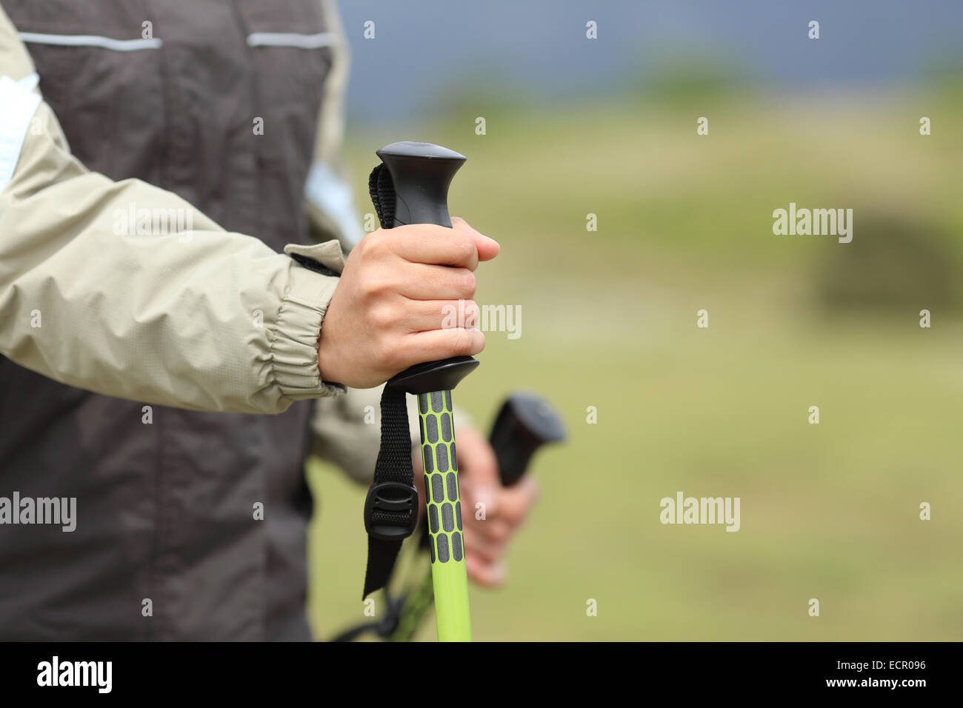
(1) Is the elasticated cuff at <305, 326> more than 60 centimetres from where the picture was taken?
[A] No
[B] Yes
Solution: B
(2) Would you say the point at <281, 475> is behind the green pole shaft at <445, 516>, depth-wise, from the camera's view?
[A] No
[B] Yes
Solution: B
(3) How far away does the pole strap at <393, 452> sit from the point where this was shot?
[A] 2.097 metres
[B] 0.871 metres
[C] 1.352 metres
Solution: B
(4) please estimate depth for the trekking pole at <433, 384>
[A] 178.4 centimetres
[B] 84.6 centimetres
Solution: B
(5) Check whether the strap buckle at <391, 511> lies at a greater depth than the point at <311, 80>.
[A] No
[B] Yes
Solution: A
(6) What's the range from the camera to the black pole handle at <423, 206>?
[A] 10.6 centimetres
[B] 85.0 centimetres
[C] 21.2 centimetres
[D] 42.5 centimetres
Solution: B
